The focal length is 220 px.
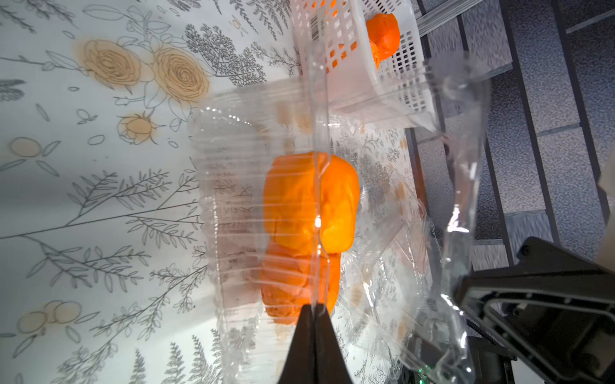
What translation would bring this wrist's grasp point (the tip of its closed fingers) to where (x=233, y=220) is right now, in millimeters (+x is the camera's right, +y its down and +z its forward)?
(-62, -28, 80)

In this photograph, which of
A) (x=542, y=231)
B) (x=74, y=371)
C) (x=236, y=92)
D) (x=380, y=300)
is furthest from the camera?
(x=542, y=231)

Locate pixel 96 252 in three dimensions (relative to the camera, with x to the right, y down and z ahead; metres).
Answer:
(-0.116, 0.031, 0.116)

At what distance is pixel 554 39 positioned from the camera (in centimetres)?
51.0

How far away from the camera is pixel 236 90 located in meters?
0.200

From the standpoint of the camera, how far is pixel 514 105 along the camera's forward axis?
555mm

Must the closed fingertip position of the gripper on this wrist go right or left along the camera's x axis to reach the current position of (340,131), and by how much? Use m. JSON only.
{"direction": "right", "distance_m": 0.048}

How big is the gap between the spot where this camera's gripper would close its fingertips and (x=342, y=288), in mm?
203

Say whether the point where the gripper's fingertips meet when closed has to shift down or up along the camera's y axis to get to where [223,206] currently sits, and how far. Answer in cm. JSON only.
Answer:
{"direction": "up", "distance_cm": 3.8}

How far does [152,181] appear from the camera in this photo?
141 mm

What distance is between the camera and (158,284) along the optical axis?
0.135 meters

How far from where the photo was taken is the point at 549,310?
115 mm

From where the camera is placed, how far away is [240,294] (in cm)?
16.9

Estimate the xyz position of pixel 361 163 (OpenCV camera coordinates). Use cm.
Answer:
(9.3, -4.7, 39.1)

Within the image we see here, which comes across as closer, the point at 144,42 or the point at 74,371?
the point at 74,371

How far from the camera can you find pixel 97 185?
121 millimetres

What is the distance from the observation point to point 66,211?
0.363 feet

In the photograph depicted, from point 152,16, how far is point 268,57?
0.369 feet

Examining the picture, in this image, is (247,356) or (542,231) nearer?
(247,356)

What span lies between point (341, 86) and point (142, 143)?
0.600 feet

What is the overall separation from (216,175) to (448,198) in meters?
0.685

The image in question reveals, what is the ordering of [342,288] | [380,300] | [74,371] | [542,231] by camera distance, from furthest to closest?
[542,231] → [380,300] → [342,288] → [74,371]

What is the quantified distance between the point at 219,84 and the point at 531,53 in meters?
0.751

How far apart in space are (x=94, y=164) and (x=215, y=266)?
0.094 metres

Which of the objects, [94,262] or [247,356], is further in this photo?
[247,356]

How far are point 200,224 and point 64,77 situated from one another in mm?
105

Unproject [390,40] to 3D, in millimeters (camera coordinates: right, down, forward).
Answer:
(153, -270, 415)
